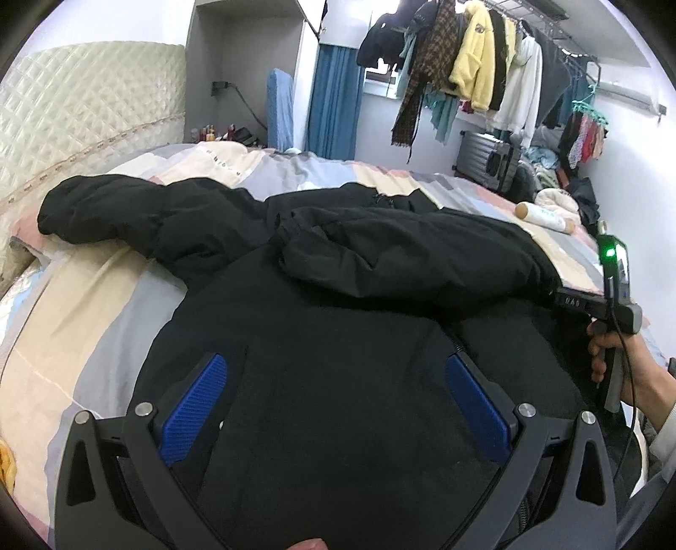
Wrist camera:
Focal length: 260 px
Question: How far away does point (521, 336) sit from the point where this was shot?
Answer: 23.7 centimeters.

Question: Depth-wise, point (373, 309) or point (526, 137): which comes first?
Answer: Point (373, 309).

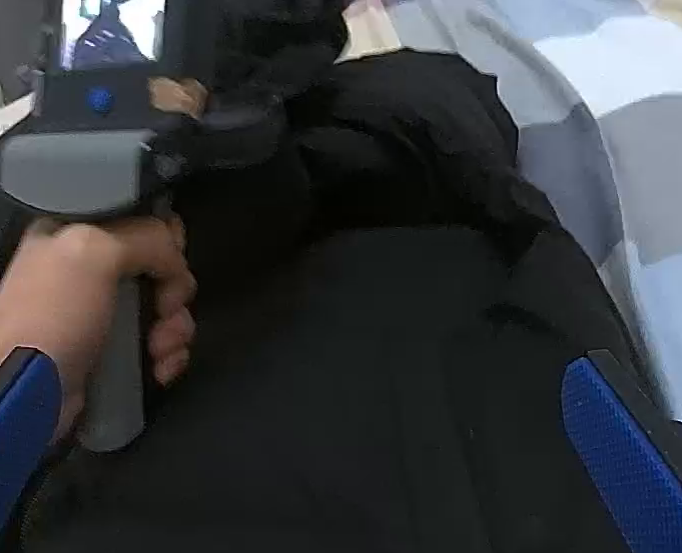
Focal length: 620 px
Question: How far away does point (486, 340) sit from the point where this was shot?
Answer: 28.8 centimeters.

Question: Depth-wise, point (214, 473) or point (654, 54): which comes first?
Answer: Point (214, 473).

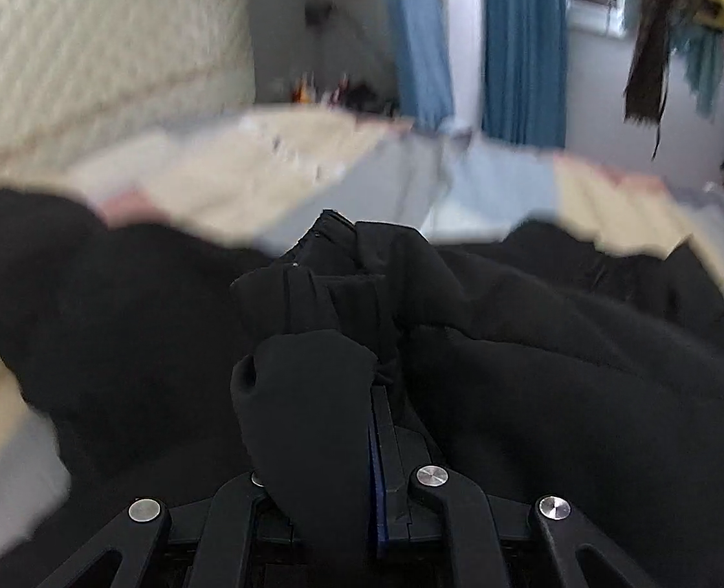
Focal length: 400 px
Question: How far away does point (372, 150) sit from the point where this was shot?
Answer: 58.5 centimeters.

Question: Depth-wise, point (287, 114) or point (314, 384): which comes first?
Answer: Point (314, 384).

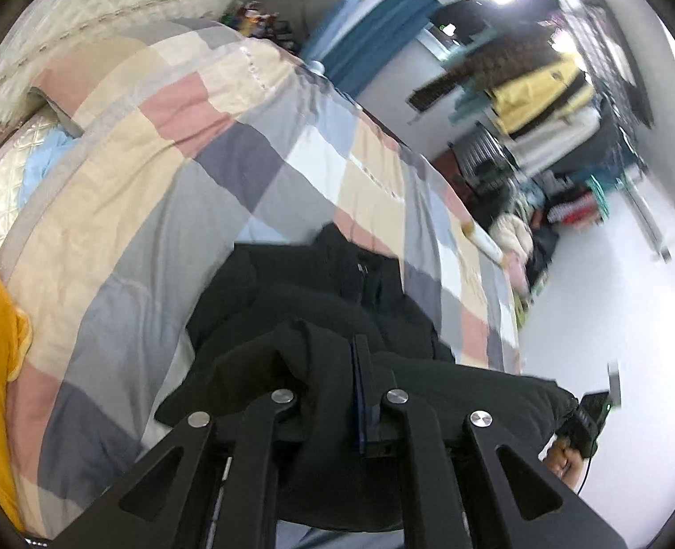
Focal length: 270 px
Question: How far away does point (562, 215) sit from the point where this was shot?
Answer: 148.2 centimeters.

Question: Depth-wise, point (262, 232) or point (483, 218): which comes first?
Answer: Point (262, 232).

